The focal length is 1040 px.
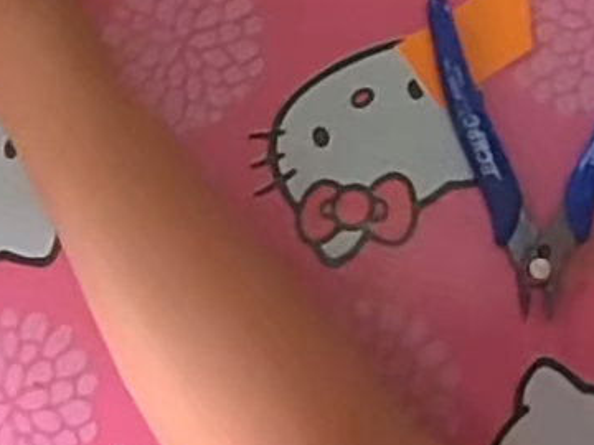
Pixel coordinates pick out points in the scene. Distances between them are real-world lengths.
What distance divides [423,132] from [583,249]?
0.073 metres

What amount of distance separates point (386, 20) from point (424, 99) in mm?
35

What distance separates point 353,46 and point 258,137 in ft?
0.167

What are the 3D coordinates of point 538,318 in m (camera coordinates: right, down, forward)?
(0.087, 0.035, 0.372)

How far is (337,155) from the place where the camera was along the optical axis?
393mm

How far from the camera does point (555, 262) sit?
37.5 cm

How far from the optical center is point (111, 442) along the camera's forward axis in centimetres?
38.5

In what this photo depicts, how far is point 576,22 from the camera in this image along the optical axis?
0.393 m

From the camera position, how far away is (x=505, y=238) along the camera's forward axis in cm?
37.7

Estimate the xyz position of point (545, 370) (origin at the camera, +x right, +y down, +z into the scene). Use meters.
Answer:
(0.089, 0.053, 0.373)

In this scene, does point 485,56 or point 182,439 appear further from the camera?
point 485,56

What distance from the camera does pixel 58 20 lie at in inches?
13.76

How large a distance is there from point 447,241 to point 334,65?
0.265 feet

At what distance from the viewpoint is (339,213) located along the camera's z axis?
389mm

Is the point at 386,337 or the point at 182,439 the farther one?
the point at 386,337

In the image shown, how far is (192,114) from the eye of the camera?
40.0 centimetres

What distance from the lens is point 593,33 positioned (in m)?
0.391

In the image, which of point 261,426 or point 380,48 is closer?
point 261,426

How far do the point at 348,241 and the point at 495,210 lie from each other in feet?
0.181

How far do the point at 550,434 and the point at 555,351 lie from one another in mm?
29

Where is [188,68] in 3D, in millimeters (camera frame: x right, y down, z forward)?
(-42, -59, 403)
